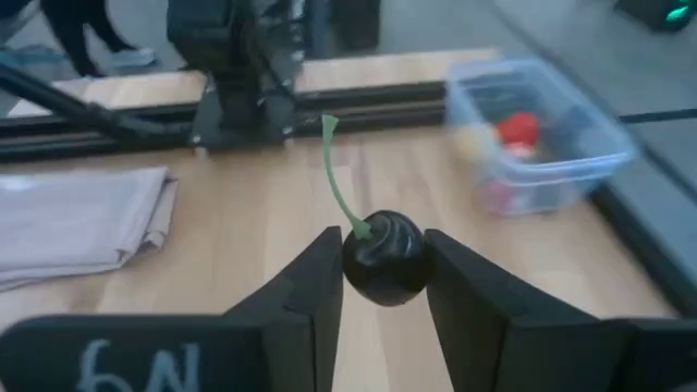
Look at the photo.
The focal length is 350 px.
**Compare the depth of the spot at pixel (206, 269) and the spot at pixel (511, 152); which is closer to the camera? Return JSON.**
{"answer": "spot at pixel (206, 269)"}

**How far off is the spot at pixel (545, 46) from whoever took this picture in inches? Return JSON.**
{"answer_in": 94.9}

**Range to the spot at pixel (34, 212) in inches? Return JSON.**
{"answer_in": 14.0}

